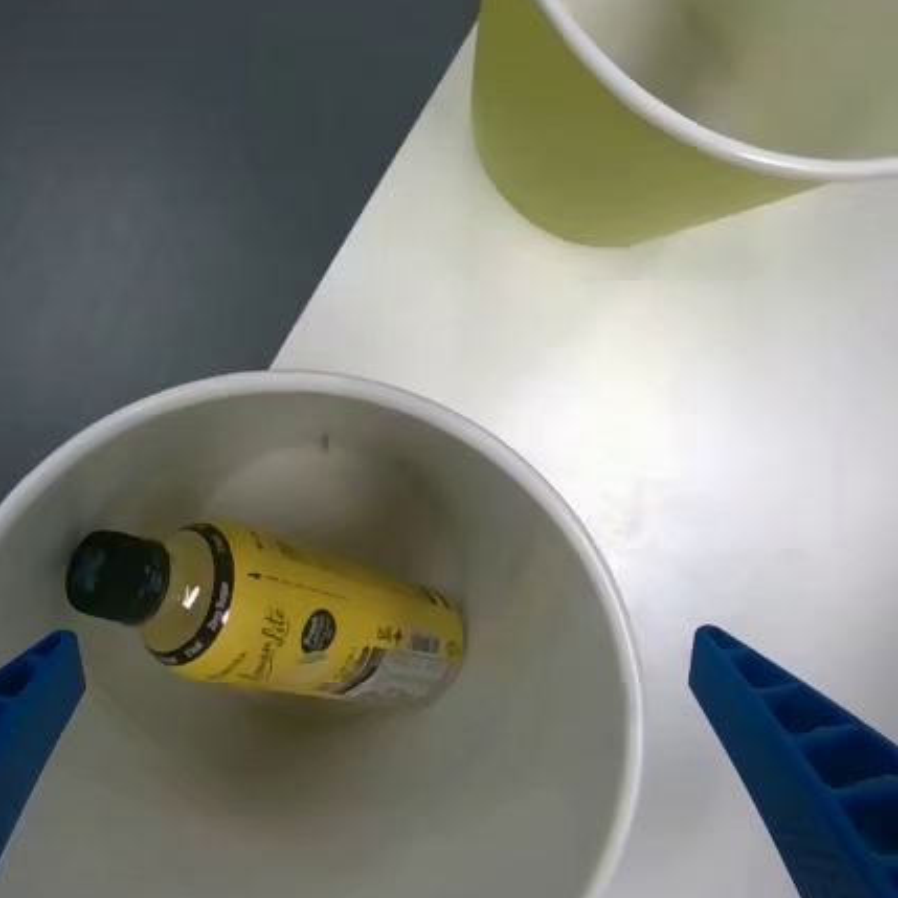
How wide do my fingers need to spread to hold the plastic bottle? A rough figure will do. approx. 6 centimeters
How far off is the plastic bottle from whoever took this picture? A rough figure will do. approx. 32 centimeters
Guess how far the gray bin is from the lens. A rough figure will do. approx. 25 centimeters
